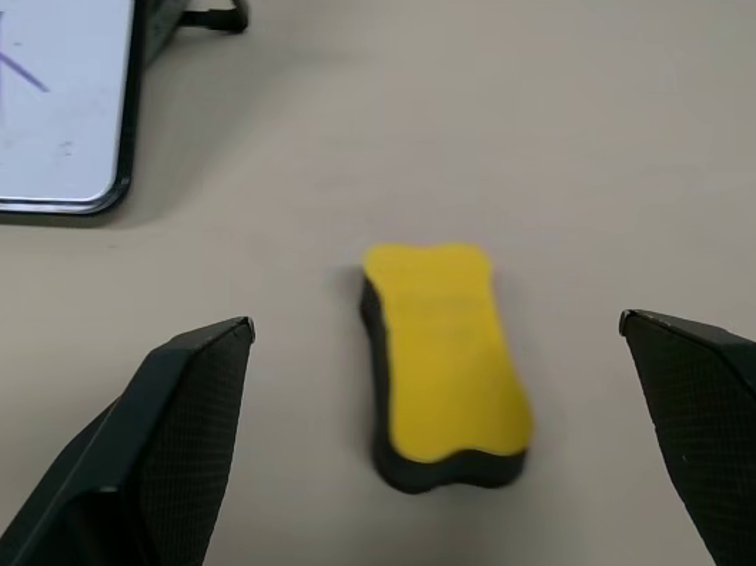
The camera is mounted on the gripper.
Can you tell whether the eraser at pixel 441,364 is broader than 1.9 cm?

yes

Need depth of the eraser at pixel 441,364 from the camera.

15.4 cm

